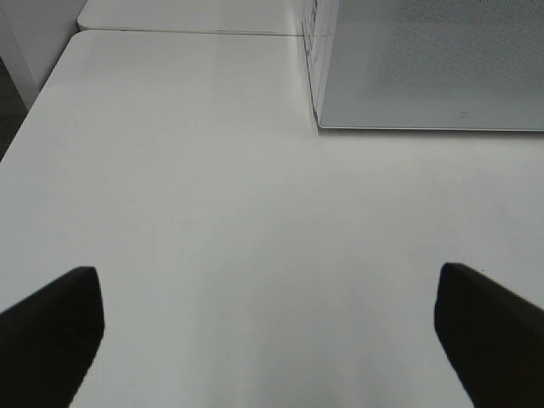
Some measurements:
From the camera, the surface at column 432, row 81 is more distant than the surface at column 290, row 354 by 12.8 cm.
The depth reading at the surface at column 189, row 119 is 54.0 cm.
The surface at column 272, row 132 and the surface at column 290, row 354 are 27.7 cm apart.
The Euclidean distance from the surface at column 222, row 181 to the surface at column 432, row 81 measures 26.0 cm.
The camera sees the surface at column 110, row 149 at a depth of 49.7 cm.
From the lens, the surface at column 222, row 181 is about 47.0 cm away.
